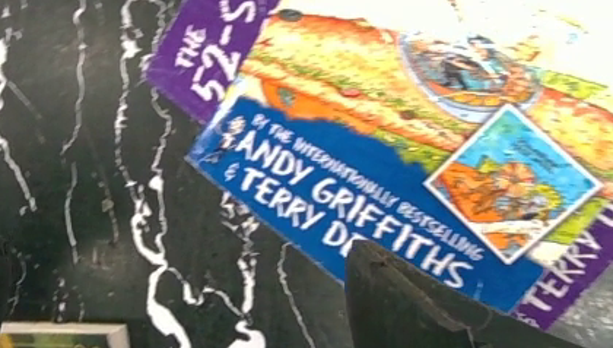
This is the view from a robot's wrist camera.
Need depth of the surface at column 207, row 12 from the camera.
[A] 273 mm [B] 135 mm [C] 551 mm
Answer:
A
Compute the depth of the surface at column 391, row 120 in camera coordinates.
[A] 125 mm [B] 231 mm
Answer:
B
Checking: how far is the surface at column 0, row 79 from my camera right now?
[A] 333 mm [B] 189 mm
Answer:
A
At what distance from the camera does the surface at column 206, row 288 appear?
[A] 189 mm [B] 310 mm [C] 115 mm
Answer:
B
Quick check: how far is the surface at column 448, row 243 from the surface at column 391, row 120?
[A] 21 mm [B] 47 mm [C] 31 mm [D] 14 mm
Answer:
B
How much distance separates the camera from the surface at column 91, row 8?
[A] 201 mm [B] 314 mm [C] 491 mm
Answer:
B
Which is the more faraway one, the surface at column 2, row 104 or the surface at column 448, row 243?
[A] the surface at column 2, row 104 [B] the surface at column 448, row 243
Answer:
A
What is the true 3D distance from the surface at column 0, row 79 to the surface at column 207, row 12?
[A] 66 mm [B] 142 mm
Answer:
B
